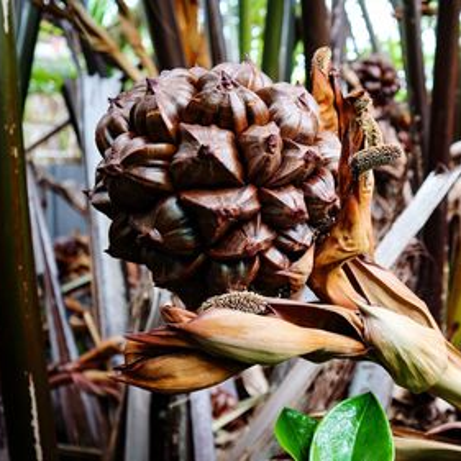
Question: What distance separates point x=0, y=158 from the camera (cm)?
Answer: 124.3

Question: Estimate how far from the lens the brown spiky fruit segment at pixel x=215, y=181 is. In cm, please.
Answer: 102.5

Question: Please compute the straight-line distance between point x=145, y=110 and the brown spiky fruit segment at pixel x=215, y=181. In cm, please.
Answer: 9.8

Question: More than 80 centimetres between the camera and point x=145, y=110? Yes or no?
Answer: yes

Question: What depth would a depth sensor at the camera report for point x=200, y=227 (cm)?
Answer: 102.0

Question: Compute the norm of the vector from point x=200, y=227 to point x=212, y=243. In cm, please.
Answer: 2.2

